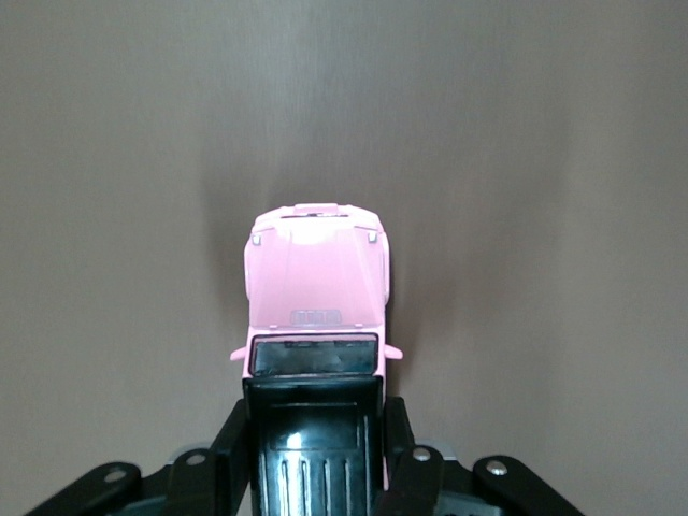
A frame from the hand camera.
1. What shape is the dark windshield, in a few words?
Roughly a wide rectangle
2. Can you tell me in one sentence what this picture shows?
A pink toy car with a black roof sits on a plain grey surface, with black gripper parts around its lower end.
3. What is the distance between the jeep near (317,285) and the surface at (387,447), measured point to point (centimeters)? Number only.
5.6
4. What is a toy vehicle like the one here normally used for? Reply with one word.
Play
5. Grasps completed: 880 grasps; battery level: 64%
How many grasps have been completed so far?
880 grasps have been completed so far.
